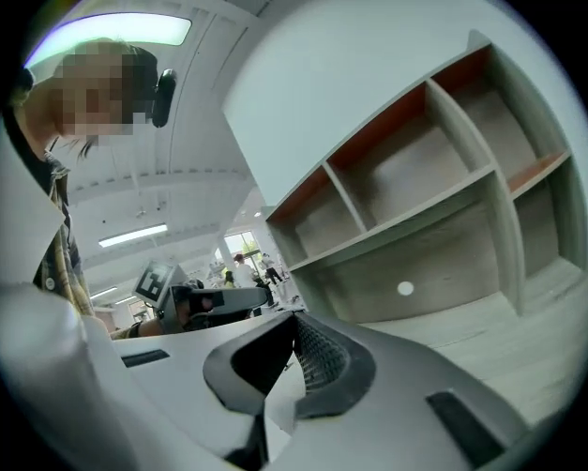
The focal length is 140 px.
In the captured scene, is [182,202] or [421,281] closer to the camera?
[421,281]

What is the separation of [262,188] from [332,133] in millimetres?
430

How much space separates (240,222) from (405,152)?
385.2cm

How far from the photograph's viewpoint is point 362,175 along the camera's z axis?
39.1cm

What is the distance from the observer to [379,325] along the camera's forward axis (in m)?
0.411

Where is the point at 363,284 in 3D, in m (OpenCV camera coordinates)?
(0.248, 0.175, 0.457)

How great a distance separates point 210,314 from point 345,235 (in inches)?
17.46

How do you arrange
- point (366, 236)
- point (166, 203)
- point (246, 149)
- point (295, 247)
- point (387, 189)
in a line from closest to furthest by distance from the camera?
point (366, 236)
point (387, 189)
point (295, 247)
point (246, 149)
point (166, 203)

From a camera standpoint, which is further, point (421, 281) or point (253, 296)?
point (421, 281)

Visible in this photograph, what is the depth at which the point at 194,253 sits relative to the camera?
11.480ft

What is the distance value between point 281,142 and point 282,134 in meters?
0.034

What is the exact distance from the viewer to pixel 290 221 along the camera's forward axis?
0.614m

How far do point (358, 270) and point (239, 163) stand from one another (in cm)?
241.3

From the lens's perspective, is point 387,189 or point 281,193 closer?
point 387,189

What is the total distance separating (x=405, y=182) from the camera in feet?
1.034

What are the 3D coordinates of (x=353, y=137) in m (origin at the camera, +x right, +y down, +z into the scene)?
(0.139, -0.234, 0.283)

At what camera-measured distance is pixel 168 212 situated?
6.839 ft

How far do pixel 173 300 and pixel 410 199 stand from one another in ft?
1.749

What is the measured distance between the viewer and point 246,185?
2.596m

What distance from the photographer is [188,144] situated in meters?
1.356

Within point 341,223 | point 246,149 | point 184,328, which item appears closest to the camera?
point 184,328

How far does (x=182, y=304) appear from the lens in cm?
14.1

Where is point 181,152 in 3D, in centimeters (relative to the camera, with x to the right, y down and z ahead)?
(-144.2, -107.6, 138.6)
